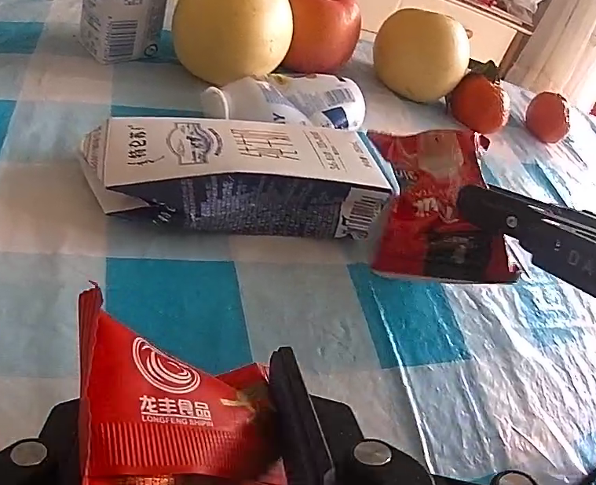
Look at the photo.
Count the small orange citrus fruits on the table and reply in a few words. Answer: Two citrus fruits
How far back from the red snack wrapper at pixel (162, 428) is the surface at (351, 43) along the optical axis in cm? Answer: The surface at (351, 43) is 26 centimeters farther back.
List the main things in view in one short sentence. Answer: There are red snack packets, cartons, a white bottle, several fruits and a checked tablecloth, with a black gripper at the edges.
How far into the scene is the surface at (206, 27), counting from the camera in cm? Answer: Approximately 26 centimeters.
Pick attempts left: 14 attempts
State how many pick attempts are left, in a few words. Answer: 14 attempts
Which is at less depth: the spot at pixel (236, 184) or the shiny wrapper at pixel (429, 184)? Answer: Going with the spot at pixel (236, 184).
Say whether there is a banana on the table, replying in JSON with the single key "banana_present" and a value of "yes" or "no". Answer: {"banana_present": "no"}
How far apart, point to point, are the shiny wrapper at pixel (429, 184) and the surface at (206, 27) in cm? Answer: approx 16 centimeters
